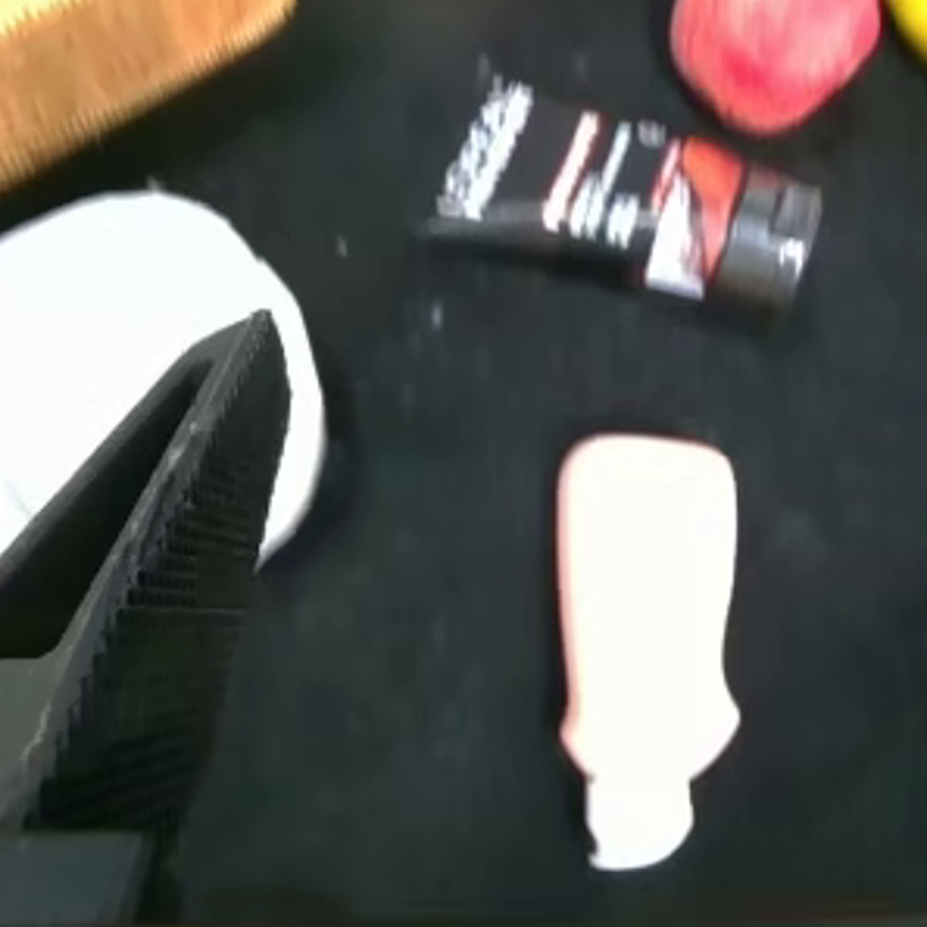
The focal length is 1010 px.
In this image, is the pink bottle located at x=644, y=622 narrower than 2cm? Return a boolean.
false

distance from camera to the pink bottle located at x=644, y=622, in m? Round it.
around 0.28m

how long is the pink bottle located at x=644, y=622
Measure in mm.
around 115mm

